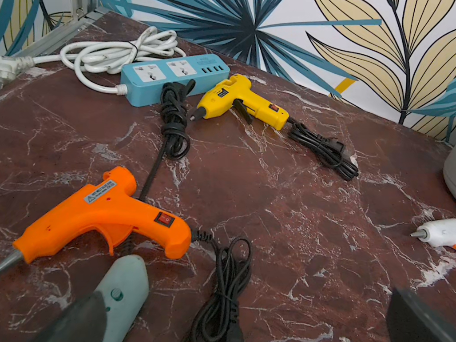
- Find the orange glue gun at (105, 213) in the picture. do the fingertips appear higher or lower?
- lower
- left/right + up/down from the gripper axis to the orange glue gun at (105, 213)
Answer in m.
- left: 0.12 m, down: 0.09 m
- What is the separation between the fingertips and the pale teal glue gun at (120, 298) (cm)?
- 16 cm
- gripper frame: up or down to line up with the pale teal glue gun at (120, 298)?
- down
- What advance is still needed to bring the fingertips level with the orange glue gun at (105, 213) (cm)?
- 14 cm
